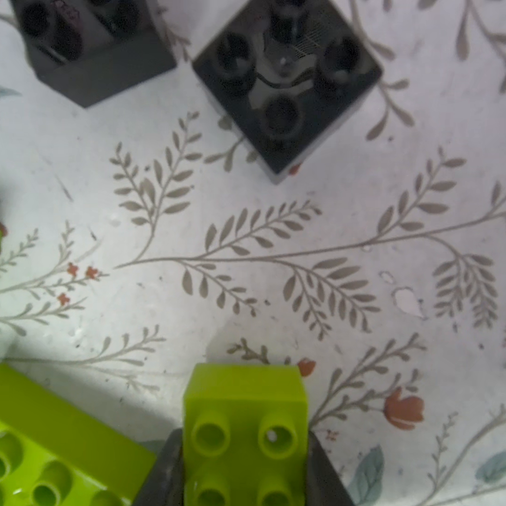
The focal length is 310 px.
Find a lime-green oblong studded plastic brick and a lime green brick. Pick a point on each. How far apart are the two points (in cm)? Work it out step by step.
Lime-green oblong studded plastic brick: at (49, 474), depth ≈ 8.9 cm
Lime green brick: at (245, 434), depth ≈ 7.9 cm
Difference across the image ≈ 5.8 cm
Depth difference = 8.9 - 7.9 = 1.0 cm
Total distance = sqrt(difference across the image^2 + depth difference^2) = sqrt(5.8^2 + 1.0^2) = 5.9 cm
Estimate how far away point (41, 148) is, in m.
0.10
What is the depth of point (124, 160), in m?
0.10
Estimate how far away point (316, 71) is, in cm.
7.0
